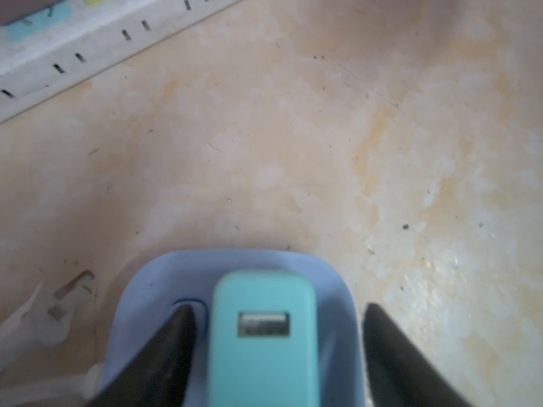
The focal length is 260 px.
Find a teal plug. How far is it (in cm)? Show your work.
Location: (262, 372)
Edges: (210, 338), (317, 338)
Span in the image = 317 - 210 = 107 px
True span ≈ 2.5 cm
Depth = focal length · true span / span in the image = 260 · 2.5 / 107 = 6.1 cm
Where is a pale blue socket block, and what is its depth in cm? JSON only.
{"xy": [47, 17], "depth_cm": 14.5}
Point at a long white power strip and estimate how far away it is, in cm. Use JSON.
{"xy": [66, 57], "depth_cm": 15.0}
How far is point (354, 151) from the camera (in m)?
0.158
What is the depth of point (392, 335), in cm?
7.6
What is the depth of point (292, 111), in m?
0.166
